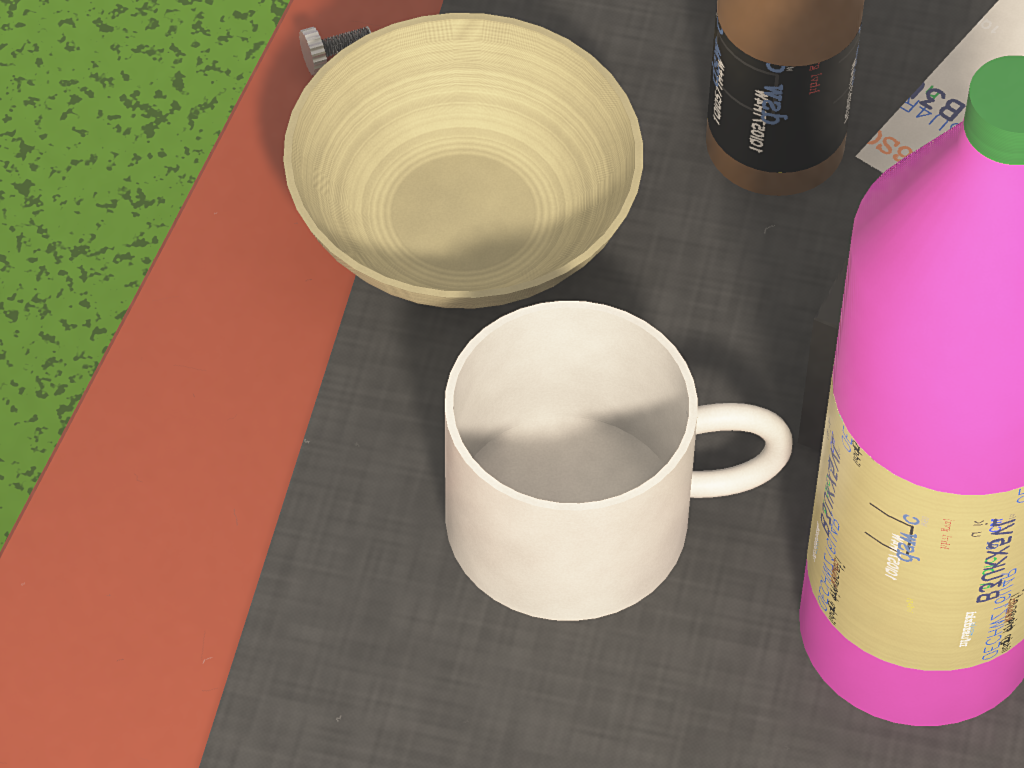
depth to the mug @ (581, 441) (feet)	5
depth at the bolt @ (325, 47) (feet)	5
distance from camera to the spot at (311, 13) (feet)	5
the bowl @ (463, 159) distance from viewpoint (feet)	5
